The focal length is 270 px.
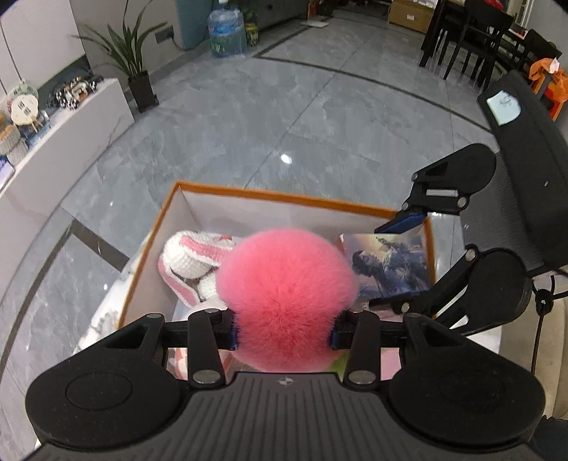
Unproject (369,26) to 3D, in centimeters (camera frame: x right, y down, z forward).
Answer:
(88.4, -233.2, 203.3)

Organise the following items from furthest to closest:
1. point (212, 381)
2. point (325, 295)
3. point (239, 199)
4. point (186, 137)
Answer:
point (186, 137), point (239, 199), point (325, 295), point (212, 381)

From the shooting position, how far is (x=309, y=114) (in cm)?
109.4

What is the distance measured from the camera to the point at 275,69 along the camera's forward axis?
4.381ft

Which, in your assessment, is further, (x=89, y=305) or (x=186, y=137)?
(x=186, y=137)

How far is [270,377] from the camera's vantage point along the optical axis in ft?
0.205

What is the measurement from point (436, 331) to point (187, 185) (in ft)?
0.852

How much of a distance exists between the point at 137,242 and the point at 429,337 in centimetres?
88.7

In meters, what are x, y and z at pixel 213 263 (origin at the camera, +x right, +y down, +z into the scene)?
(-0.067, 0.019, 0.235)

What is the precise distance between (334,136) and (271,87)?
0.517 metres

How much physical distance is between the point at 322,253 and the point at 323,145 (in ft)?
3.102

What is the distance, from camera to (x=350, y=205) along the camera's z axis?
9.81 inches

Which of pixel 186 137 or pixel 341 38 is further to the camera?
pixel 341 38

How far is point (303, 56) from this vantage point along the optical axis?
4.751ft

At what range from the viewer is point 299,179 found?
89.8 cm

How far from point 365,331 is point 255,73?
1602 millimetres

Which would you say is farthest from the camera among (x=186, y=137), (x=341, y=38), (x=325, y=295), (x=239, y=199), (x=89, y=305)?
(x=341, y=38)

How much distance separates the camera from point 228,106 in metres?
1.130

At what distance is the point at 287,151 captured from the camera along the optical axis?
96.8cm

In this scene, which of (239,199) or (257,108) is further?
(257,108)

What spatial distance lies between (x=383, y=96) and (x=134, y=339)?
1.517 meters

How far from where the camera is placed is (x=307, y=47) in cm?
154.4

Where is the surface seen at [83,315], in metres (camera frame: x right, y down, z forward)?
(-0.660, 0.237, 0.648)
